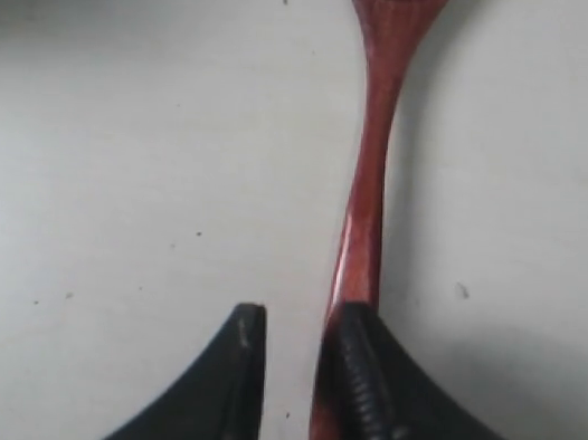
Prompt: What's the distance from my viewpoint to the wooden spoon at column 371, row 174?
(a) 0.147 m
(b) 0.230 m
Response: (a) 0.147 m

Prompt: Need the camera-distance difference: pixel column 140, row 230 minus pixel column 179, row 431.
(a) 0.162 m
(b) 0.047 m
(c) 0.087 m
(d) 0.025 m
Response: (c) 0.087 m

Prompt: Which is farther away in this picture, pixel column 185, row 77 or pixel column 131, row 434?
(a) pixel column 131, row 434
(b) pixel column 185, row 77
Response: (b) pixel column 185, row 77

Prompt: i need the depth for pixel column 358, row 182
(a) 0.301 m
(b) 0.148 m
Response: (b) 0.148 m

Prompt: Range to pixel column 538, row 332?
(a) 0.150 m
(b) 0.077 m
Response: (a) 0.150 m

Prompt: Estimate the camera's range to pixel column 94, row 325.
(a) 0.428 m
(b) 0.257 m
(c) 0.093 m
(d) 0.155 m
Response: (d) 0.155 m

